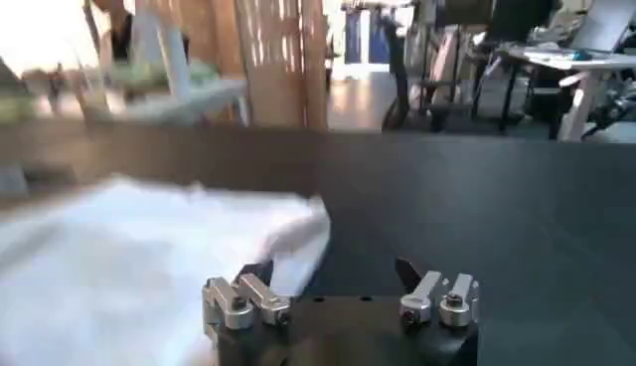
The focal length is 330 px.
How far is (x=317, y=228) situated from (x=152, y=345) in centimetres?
16.8

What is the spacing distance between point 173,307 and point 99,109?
2.744ft

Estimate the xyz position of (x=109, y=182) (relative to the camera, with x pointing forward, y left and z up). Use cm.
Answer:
(46.0, 30.2, 0.7)

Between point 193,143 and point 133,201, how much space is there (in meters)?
0.241

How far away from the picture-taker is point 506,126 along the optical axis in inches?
125.14

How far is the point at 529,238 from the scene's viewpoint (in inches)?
12.04

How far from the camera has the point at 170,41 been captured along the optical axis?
0.935 m

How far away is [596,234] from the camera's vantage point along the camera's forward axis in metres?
0.307

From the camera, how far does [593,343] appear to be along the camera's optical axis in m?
0.206

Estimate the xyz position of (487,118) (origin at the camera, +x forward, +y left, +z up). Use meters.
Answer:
(3.375, -1.751, 0.715)

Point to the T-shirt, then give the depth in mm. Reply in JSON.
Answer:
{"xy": [130, 259], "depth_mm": 284}

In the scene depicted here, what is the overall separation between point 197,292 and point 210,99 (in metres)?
0.940

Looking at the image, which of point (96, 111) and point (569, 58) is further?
point (569, 58)

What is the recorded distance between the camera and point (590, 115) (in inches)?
63.26

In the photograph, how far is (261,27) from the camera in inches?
85.40

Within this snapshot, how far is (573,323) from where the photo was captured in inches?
8.65

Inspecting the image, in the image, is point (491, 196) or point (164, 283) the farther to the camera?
point (491, 196)

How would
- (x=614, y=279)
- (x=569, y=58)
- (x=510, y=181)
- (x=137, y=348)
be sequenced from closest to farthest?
(x=137, y=348)
(x=614, y=279)
(x=510, y=181)
(x=569, y=58)
